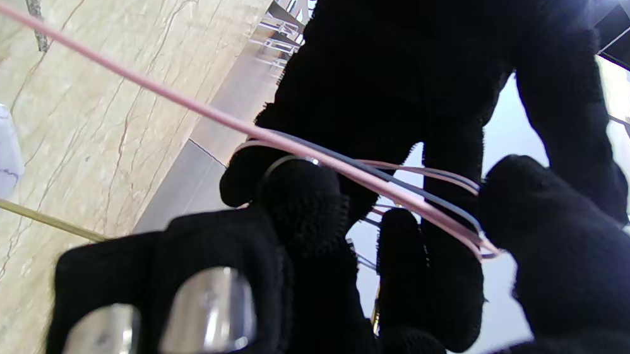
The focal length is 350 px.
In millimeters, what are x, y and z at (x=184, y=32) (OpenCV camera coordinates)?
(-156, -172, 413)

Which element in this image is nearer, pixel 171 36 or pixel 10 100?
pixel 10 100

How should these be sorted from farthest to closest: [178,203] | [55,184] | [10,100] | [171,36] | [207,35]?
[178,203], [207,35], [171,36], [55,184], [10,100]

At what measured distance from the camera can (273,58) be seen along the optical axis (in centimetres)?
80.6

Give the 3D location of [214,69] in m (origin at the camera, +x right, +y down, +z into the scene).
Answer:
(-0.165, -0.177, 0.567)

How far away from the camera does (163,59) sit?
1.263ft

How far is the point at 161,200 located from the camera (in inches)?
20.64

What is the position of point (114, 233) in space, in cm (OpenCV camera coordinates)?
(-24.8, 7.0, 42.4)

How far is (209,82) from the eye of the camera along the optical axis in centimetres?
57.1

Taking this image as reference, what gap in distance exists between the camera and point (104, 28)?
0.890 ft

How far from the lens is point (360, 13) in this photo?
0.472 ft

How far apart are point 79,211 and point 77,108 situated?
0.11 meters

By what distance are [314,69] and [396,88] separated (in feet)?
0.12

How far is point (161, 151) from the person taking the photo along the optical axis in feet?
1.57

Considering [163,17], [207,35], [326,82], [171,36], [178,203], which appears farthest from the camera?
[178,203]

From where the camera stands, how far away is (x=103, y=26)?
0.27 metres

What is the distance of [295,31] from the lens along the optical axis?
3.092 feet

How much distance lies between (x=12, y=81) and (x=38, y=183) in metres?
0.09

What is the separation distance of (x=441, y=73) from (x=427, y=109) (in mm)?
16

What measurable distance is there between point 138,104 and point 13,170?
0.17 meters

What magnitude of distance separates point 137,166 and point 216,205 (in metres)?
0.16

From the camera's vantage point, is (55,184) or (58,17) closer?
(58,17)

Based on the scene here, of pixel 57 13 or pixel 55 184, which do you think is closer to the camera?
pixel 57 13
